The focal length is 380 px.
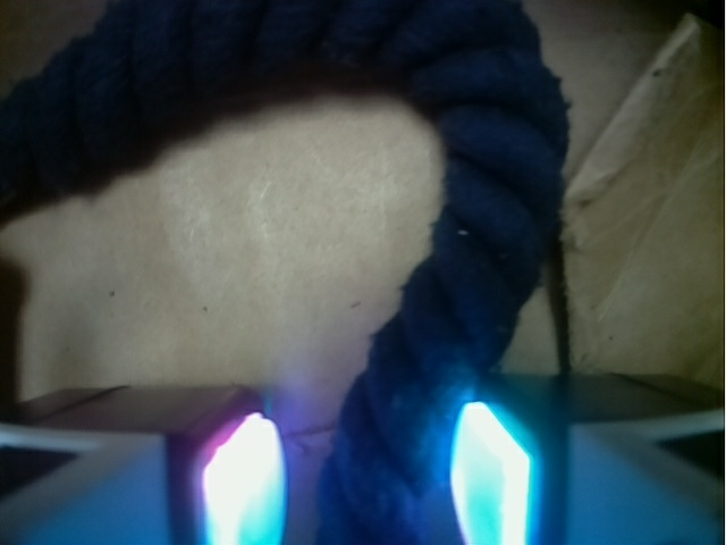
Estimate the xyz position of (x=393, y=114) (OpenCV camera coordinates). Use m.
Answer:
(0.009, -0.031, 0.071)

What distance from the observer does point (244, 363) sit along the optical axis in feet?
0.234

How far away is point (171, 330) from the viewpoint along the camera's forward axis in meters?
0.072

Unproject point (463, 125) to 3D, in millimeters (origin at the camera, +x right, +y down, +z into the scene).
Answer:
(20, -25, 62)

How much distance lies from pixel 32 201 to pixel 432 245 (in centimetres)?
8.5

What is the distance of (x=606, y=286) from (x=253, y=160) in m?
0.069

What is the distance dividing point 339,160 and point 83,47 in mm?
53

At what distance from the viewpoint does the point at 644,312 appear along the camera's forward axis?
6.4 centimetres

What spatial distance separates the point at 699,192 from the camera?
6.2 centimetres

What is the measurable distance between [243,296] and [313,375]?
2.0 cm

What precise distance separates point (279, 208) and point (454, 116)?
0.117 ft

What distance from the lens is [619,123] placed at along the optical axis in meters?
0.062

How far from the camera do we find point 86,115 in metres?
0.066

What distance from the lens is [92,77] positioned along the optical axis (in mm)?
64

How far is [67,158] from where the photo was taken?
0.072 m

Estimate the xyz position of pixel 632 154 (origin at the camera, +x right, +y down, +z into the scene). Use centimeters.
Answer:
(5.0, -2.1, 6.1)

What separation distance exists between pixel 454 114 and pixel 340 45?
0.023 metres

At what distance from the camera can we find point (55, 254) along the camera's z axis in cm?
7.5
